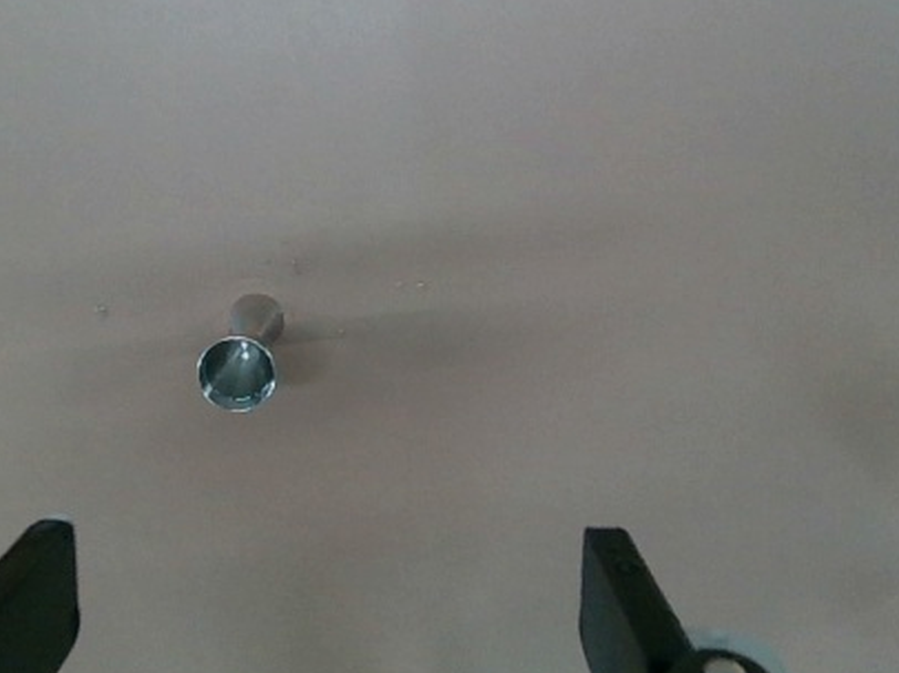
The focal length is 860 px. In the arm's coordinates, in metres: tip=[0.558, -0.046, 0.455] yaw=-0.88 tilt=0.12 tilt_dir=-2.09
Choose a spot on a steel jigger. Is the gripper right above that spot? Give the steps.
Steel jigger: at (242, 359)
Where the gripper would land: (345, 171)
Gap right in the image ≈ -0.070 m
Gap up in the image ≈ -0.108 m
Image right, in the arm's axes = (cos(yaw), sin(yaw)) = (cos(-0.88), sin(-0.88)) = (0.637, -0.771)
Image up, in the arm's axes = (-sin(yaw), cos(yaw)) = (0.771, 0.637)
Move = gap right × image right + gap up × image up = -0.070 × (0.637, -0.771) + (-0.108) × (0.771, 0.637) = (-0.128, -0.015) m
Target = tip + move = (0.558, -0.046) + (-0.128, -0.015) = (0.430, -0.061) m
Length of the move = √((-0.128)² + (-0.015)²) = 0.129 m
Lined up (within 0.02 m)? 0.129 ≥ 0.02, so no
